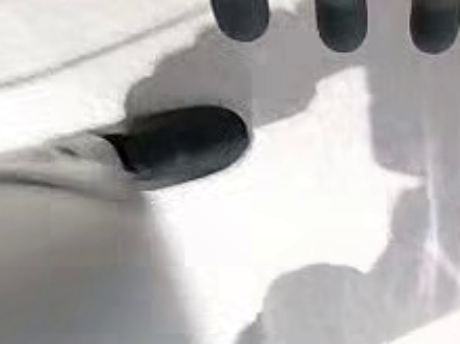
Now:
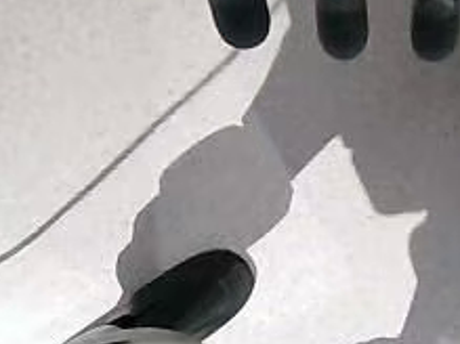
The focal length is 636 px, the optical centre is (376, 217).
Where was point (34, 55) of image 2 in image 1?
out of view
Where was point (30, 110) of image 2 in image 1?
out of view
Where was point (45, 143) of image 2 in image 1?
out of view
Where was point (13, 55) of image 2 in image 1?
out of view
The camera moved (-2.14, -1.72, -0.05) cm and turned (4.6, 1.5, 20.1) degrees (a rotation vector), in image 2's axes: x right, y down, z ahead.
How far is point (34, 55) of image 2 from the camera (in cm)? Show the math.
Same point in image 1: out of view, so can't triangulate
Estimated depth ~ 56.8 cm
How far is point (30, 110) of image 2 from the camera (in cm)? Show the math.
Same point in image 1: out of view, so can't triangulate
Estimated depth ~ 56.0 cm
